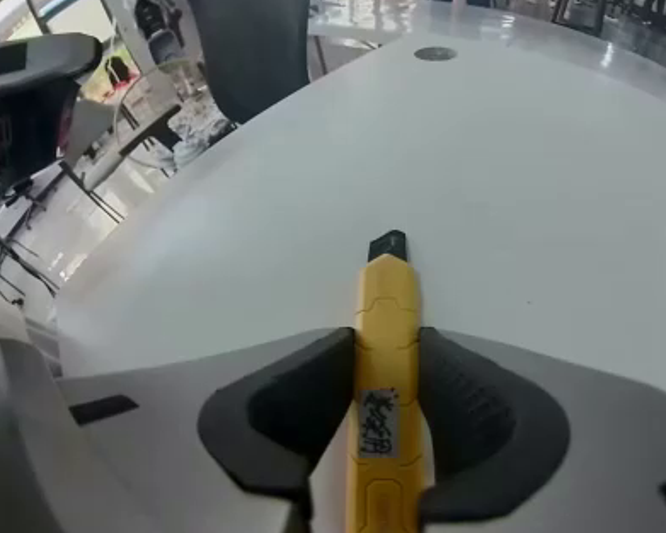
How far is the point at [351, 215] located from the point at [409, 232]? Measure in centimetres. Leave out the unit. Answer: 4
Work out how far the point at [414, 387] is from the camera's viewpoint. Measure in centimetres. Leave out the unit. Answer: 11
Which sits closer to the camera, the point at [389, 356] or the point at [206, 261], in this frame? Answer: point at [389, 356]
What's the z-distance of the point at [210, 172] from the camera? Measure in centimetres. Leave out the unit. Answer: 24
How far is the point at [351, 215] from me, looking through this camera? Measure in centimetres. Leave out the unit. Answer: 18
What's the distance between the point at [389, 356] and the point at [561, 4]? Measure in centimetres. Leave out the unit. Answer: 345
